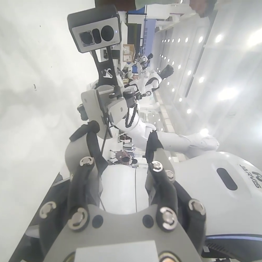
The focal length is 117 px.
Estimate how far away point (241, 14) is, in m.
3.589
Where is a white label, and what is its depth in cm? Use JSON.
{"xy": [116, 260], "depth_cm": 4.5}
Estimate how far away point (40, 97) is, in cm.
24.7
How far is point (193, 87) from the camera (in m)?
5.372
